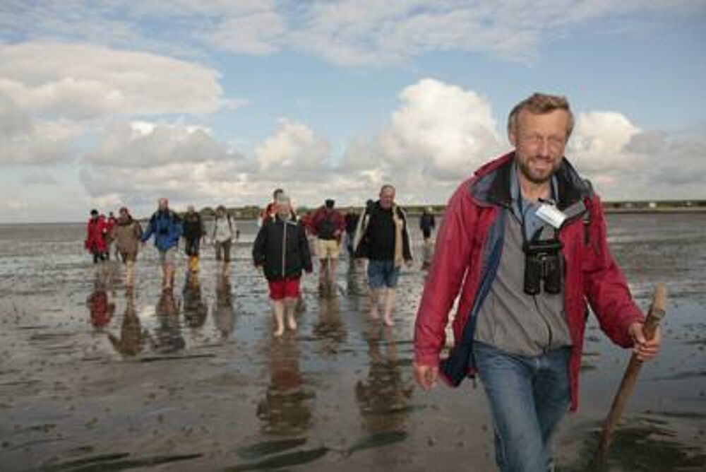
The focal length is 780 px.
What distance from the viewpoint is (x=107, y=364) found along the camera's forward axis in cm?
952

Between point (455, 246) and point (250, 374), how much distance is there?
5.46 m

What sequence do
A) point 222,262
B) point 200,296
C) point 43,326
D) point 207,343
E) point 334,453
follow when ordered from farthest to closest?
1. point 222,262
2. point 200,296
3. point 43,326
4. point 207,343
5. point 334,453

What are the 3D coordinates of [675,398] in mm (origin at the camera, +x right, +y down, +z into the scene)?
(3010, 1517, 7246)

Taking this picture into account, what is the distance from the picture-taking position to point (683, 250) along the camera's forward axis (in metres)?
30.3

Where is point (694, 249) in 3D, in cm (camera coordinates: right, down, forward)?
(1348, 54, 3070)

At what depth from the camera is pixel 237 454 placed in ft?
19.4

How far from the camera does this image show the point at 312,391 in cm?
787

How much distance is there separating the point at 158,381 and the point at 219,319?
190 inches

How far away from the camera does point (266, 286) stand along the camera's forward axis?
1891cm

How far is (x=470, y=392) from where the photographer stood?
24.7ft

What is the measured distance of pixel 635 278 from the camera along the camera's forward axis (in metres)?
19.5

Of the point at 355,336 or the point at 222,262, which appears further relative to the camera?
the point at 222,262

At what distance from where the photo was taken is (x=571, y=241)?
3719 millimetres

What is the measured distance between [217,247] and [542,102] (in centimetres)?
2450

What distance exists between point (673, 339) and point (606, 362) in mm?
2008

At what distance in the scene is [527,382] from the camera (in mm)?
3699

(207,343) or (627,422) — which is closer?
(627,422)

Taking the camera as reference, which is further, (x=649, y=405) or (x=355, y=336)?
(x=355, y=336)

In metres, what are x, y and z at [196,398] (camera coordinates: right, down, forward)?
(-1.55, 1.60, 7.69)

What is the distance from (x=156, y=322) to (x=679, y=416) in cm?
880

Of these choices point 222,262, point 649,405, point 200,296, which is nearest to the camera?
point 649,405

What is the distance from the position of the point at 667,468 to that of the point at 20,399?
5992 millimetres
